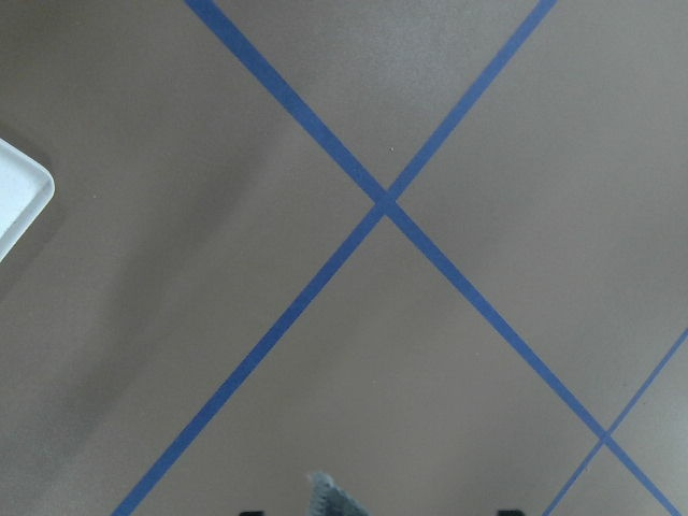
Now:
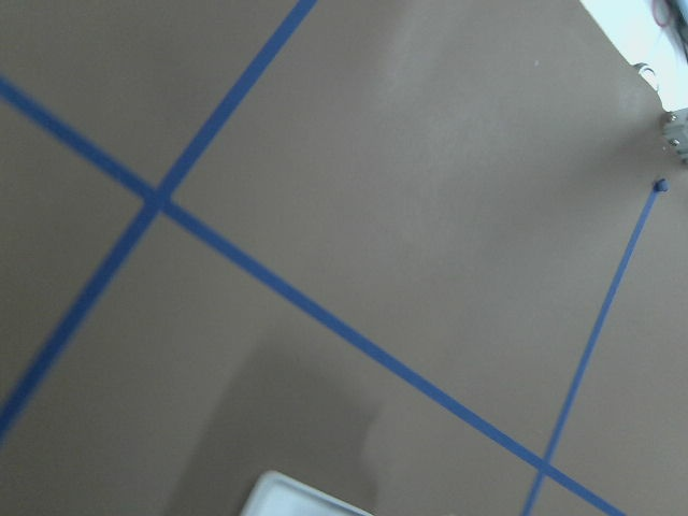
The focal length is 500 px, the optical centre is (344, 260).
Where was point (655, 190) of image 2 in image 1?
out of view
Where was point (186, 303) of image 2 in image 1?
out of view
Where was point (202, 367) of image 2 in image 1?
out of view
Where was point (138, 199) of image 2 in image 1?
out of view
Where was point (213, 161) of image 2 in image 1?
out of view
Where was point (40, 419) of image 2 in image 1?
out of view
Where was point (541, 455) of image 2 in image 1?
[387, 186]
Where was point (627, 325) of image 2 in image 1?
[574, 43]
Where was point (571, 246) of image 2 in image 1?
out of view
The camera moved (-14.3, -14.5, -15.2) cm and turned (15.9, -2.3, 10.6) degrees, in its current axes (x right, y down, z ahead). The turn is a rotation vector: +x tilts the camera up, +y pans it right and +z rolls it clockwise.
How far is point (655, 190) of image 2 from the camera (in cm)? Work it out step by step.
In image 1: out of view, so can't triangulate
Depth ≈ 54.2 cm
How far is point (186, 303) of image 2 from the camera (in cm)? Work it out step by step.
In image 1: out of view, so can't triangulate
Depth ≈ 32.5 cm
